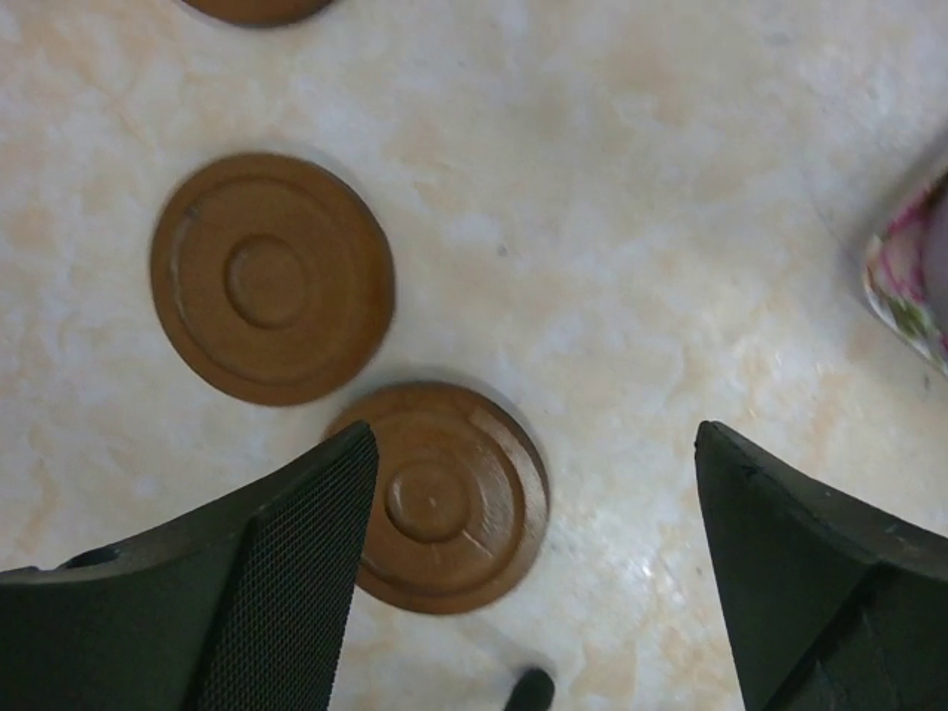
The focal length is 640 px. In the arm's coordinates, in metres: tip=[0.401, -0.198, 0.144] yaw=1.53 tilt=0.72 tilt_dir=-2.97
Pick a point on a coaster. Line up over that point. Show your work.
Coaster: pixel (268, 258)
Going straight down, the gripper lands at: (588, 352)
Gap right in the picture ≈ -0.137 m
Gap up in the picture ≈ 0.038 m
Picture right, in the arm's axes = (cos(yaw), sin(yaw)) = (cos(1.53), sin(1.53)) = (0.041, 0.999)
Picture up, in the arm's axes = (-sin(yaw), cos(yaw)) = (-0.999, 0.041)
Move = gap right · picture right + gap up · picture up = -0.137 · (0.041, 0.999) + 0.038 · (-0.999, 0.041) = (-0.044, -0.135) m
Goal = tip + move = (0.401, -0.198) + (-0.044, -0.135) = (0.357, -0.333) m
Distance to move = √((-0.044)² + (-0.135)²) = 0.142 m
Already lined up (within 0.02 m)? 0.142 ≥ 0.02, so no
